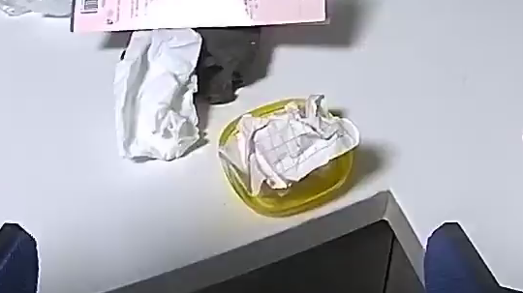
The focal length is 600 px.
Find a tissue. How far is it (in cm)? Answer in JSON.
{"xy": [155, 75], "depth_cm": 37.9}
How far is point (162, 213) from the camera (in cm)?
34.6
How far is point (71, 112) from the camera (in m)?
0.41
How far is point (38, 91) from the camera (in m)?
0.43
